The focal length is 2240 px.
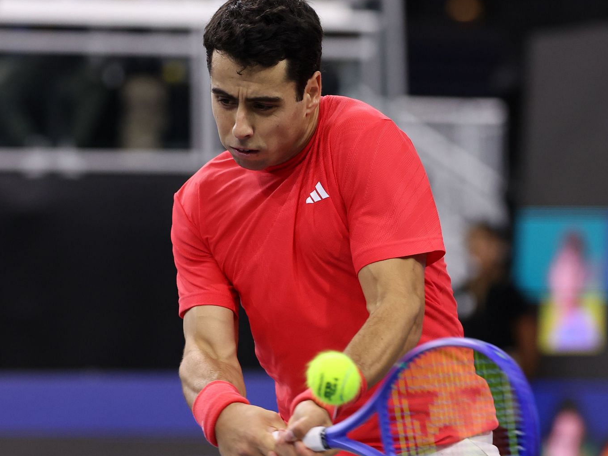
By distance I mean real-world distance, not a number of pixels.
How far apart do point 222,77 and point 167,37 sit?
10.5 meters

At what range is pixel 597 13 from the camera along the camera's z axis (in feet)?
111

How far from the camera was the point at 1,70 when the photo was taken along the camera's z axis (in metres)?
15.9

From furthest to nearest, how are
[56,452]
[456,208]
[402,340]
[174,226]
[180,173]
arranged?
1. [456,208]
2. [180,173]
3. [56,452]
4. [174,226]
5. [402,340]

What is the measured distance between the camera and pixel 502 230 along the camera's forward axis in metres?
21.2

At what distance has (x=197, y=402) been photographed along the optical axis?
640 cm

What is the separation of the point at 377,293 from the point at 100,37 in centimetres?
1075

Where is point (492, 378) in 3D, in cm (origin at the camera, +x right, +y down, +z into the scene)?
(56, 44, 662)

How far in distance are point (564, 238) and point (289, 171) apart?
7800 mm

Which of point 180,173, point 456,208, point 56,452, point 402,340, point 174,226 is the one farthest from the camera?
point 456,208

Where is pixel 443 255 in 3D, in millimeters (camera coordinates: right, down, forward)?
(410, 81, 6610)

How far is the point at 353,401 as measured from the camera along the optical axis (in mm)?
5791

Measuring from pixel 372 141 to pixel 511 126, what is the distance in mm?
20726

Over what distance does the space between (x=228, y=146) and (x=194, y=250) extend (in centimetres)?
80

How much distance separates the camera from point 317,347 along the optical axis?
21.6 ft

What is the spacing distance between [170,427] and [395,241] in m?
7.94

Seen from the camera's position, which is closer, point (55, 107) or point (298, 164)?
point (298, 164)

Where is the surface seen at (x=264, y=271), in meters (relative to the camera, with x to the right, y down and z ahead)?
(-0.12, 0.13, 6.63)

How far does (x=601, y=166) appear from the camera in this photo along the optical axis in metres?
14.2

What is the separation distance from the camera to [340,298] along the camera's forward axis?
652 cm

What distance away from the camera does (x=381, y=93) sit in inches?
677

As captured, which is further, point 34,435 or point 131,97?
point 131,97
